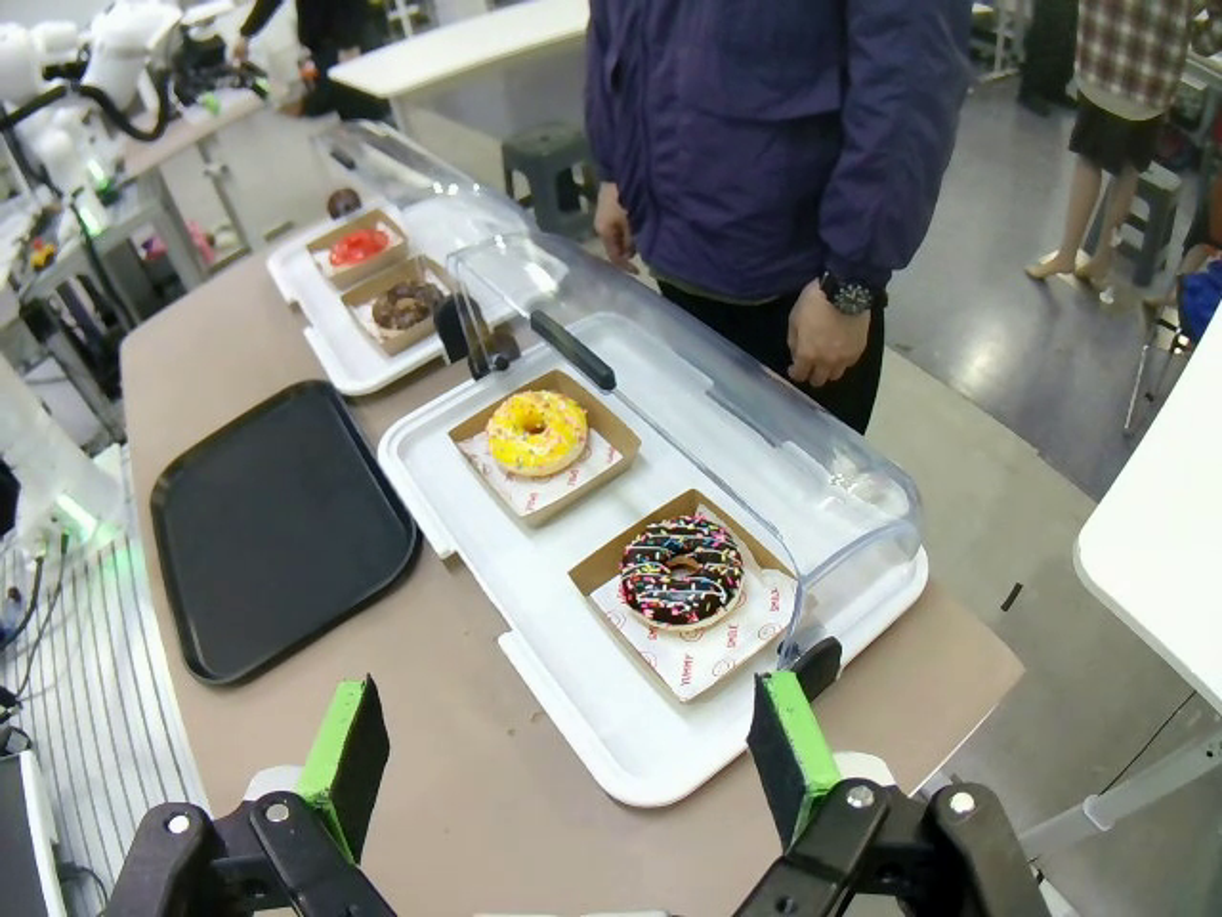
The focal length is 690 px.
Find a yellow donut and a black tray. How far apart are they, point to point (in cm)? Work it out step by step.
Yellow donut: at (537, 430), depth ≈ 64.2 cm
Black tray: at (281, 526), depth ≈ 64.4 cm
Difference across the image ≈ 28.0 cm
Depth difference = 64.4 - 64.2 = 0.2 cm
Straight-line distance = √(difference across the image² + depth difference²) = √(28.0² + 0.2²) = 28.0 cm
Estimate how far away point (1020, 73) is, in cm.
337.9
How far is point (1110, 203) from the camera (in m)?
1.68
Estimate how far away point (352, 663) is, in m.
0.53
